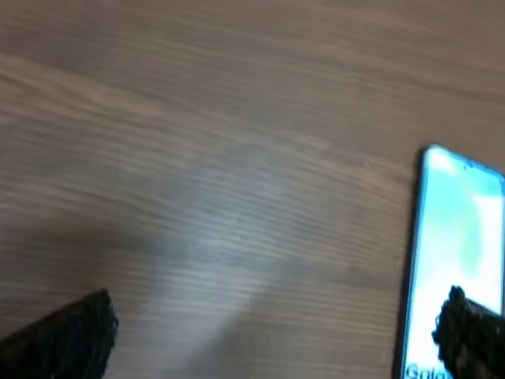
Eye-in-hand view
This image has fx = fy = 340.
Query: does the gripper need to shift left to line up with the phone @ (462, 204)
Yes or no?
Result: no
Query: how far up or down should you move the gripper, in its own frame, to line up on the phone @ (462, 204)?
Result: down: 3.7 cm
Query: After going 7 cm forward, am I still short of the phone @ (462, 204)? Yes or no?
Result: yes
